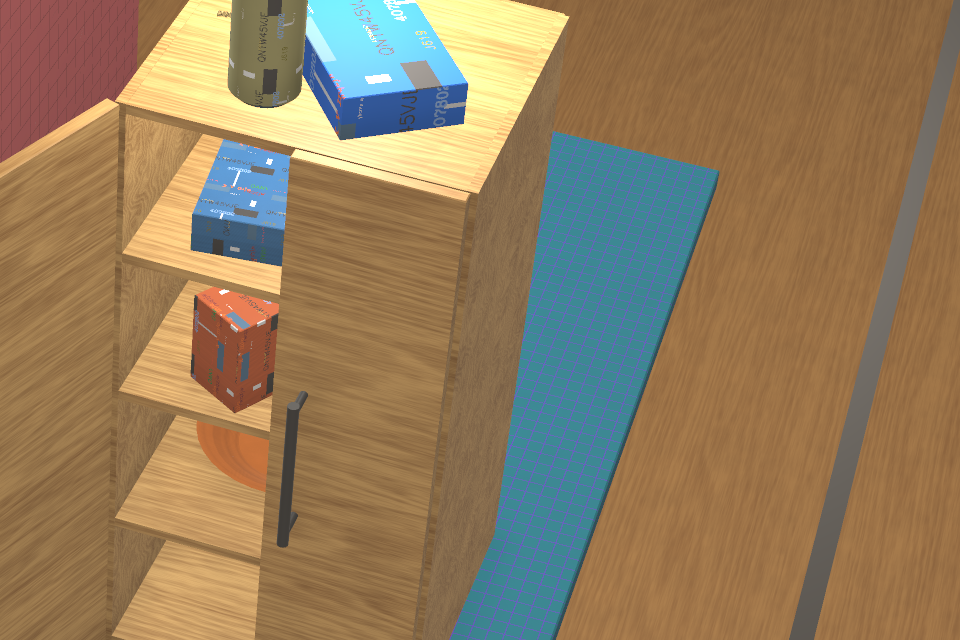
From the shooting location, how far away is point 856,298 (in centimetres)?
459.8

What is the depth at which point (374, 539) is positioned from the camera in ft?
8.272

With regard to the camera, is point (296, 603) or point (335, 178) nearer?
point (335, 178)

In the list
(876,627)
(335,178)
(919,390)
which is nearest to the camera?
(335,178)

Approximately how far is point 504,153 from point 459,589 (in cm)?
58.1

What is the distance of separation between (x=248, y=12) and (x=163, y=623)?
0.733m

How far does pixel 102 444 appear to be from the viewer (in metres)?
2.551

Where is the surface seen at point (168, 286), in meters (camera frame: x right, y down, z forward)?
(-0.295, -0.032, 2.598)

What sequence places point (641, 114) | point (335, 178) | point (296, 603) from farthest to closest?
point (641, 114) → point (296, 603) → point (335, 178)

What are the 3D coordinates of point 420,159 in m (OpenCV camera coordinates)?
(-0.050, -0.135, 2.308)

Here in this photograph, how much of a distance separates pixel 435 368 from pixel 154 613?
0.531m

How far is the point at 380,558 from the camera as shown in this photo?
2533mm

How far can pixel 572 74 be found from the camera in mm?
5044

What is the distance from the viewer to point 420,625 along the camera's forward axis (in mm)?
2590

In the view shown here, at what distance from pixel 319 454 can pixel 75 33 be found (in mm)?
1051

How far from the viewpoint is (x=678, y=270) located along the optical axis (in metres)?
3.305

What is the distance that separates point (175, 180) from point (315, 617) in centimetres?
43.6

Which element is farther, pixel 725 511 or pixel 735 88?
pixel 735 88

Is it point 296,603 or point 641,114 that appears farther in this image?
point 641,114

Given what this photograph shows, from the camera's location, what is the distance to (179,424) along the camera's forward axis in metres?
2.737

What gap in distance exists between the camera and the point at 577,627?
3920 mm

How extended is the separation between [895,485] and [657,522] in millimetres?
397

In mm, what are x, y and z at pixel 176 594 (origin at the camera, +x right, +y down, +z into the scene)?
(-306, 277, 2775)
